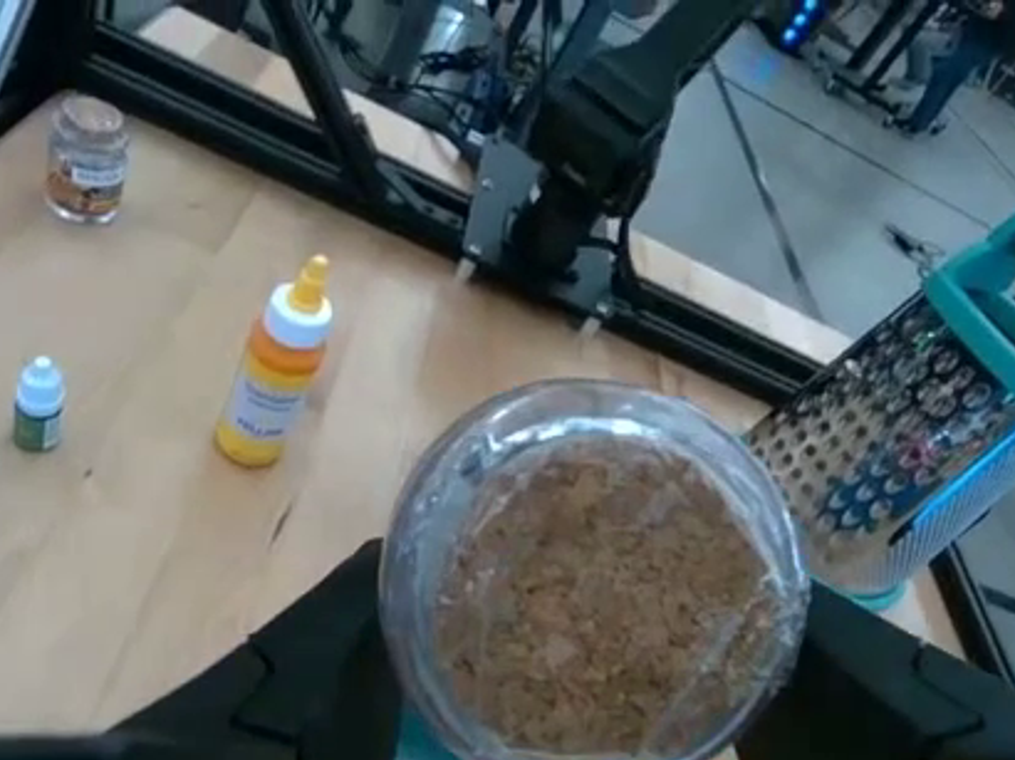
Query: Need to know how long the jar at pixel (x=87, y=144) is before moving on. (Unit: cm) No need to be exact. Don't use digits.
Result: seven centimetres
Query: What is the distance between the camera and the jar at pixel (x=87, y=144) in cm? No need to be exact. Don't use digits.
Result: forty-three centimetres
